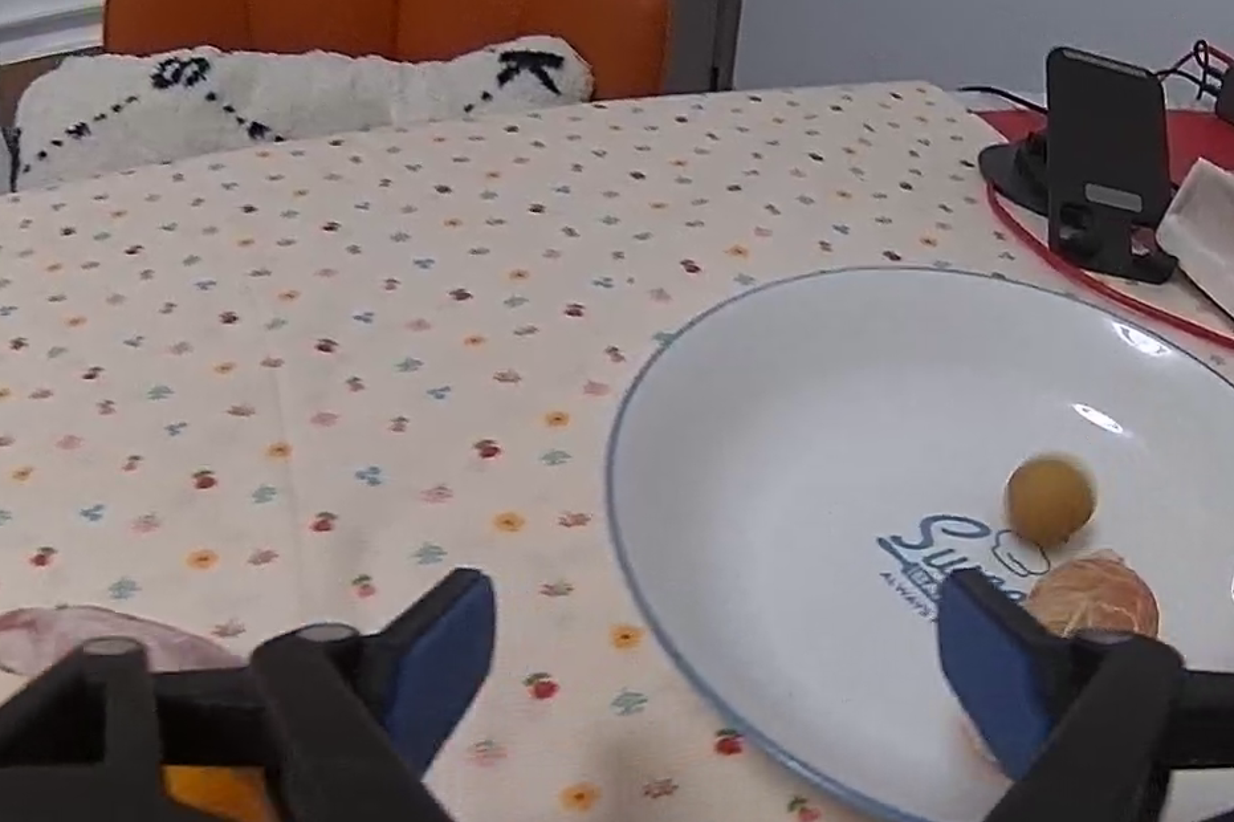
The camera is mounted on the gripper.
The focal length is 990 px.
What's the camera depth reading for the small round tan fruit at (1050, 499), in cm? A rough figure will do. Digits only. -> 26
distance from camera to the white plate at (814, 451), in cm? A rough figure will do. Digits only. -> 29
